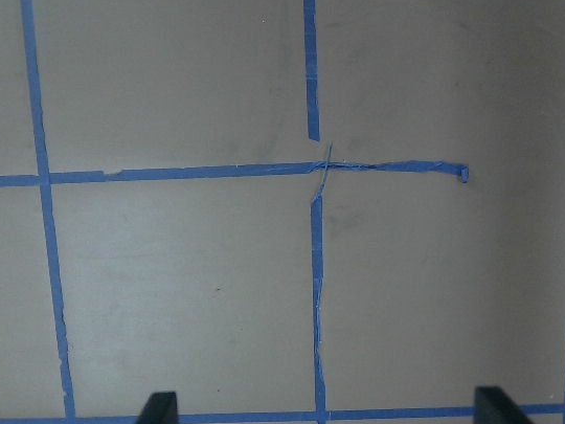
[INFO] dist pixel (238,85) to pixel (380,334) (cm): 26
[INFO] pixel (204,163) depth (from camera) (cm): 43
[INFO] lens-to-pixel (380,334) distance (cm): 45
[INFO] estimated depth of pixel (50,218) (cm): 44
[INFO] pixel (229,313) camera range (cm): 45
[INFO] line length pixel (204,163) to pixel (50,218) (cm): 15
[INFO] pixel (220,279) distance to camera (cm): 45
